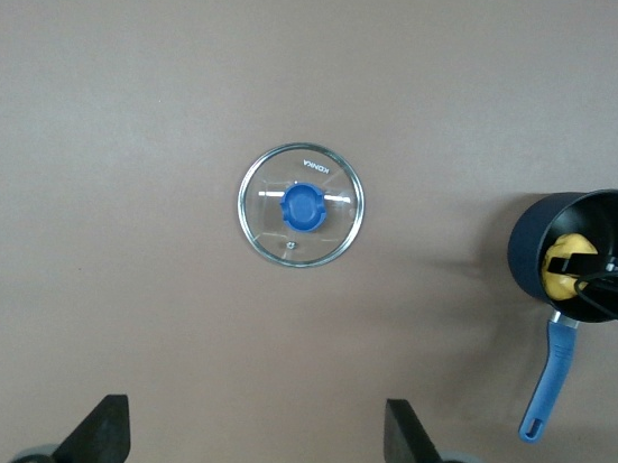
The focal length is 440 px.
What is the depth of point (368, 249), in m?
0.621
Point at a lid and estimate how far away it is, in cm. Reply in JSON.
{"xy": [303, 205], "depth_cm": 54.5}
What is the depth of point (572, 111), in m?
0.594
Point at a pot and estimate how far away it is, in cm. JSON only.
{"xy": [531, 249], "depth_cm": 56.0}
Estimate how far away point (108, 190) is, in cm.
60.0
